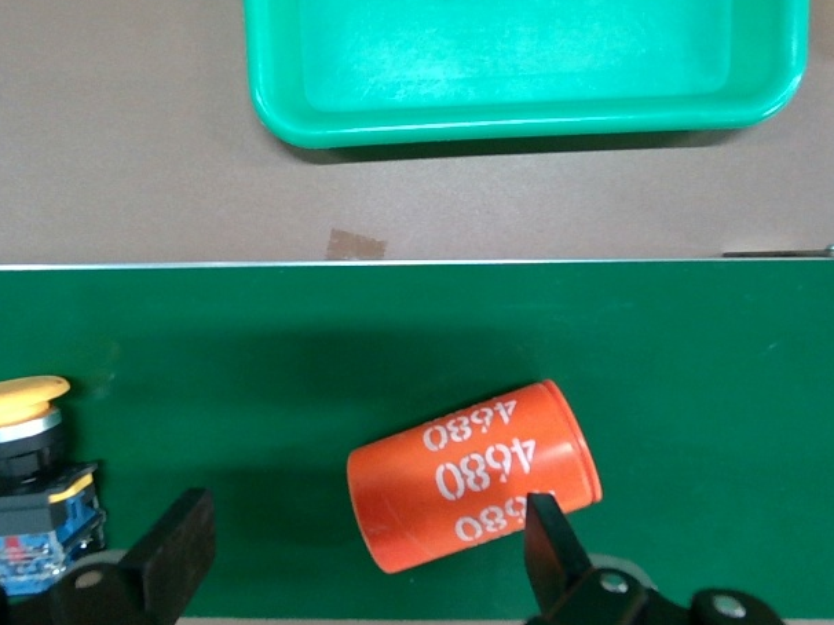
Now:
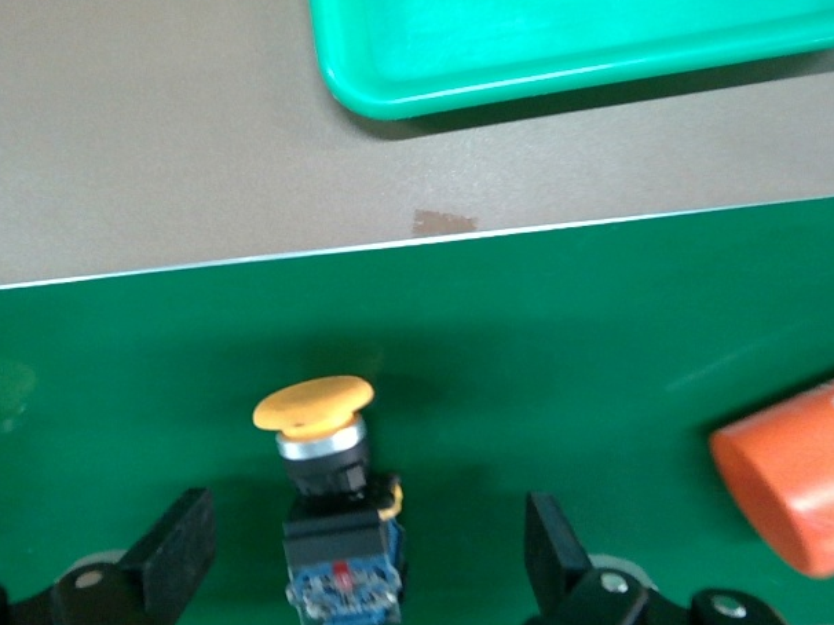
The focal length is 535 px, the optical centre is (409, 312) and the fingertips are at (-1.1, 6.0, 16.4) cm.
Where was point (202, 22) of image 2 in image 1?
[150, 36]
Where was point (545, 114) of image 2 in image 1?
[455, 156]
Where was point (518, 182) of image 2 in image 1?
[425, 213]
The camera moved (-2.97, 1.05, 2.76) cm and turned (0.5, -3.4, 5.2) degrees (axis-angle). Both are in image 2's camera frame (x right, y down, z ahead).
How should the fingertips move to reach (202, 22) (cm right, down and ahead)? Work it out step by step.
Same point in image 1: (150, 36)
Lens distortion: small
Without the rotation = (150, 36) rotated by (-0.5, 3.4, -5.2) degrees = (166, 72)
Shift in y = 72 - 22 = 50 px
Pixels from centre = 72 - 312 = -240 px
Depth = (focal length · move down - pixels from centre · move ahead) / shift = (535 · 1.05 - (-240) · 2.76) / 50 = (561.75 - (-662.4)) / 50 = 1224.15 / 50 = 24.5 cm
Right of the camera ≈ -9.5 cm
Down from the camera ≈ -13.5 cm
From the fingertips = (right, down, depth) - fingertips = (-9.5, -13.5, 24.5) - (-1.1, 6.0, 16.4) = (-8.4, -19.5, 8.1) cm
Would the fingertips close on that exact spot? no
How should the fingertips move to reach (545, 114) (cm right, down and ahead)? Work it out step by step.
Same point in image 1: (455, 156)
Lens distortion: small
Without the rotation = (455, 156) rotated by (-0.5, 3.4, -5.2) degrees = (473, 155)
Shift in x = 473 - 545 = -72 px
Pixels from centre = 473 - 409 = 64 px
Depth = (focal length · move right - pixels from centre · move ahead) / shift = (535 · (-2.97) - 64 · 2.76) / (-72) = (-1588.95 - 176.64) / (-72) = -1765.59 / (-72) = 24.5 cm
Right of the camera = (x - centre x) · depth / focal length = (545 - 409) · 24.5 / 535 = 6.2 cm
Down from the camera = (y - centre y) · depth / focal length = (114 - 312) · 24.5 / 535 = -9.1 cm
From the fingertips = (right, down, depth) - fingertips = (6.2, -9.1, 24.5) - (-1.1, 6.0, 16.4) = (7.3, -15.1, 8.1) cm
Would the fingertips close on that exact spot? no
